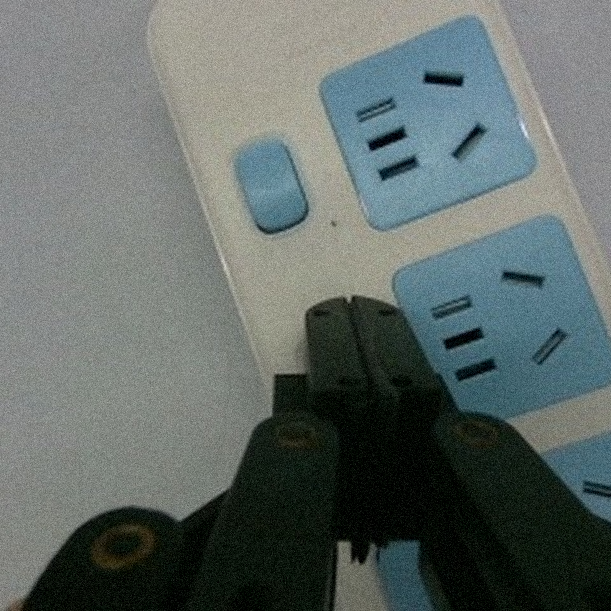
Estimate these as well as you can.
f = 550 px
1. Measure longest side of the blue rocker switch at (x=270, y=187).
around 0.7 inches
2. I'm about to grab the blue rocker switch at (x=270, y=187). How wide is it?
I'd estimate 0.4 inches.
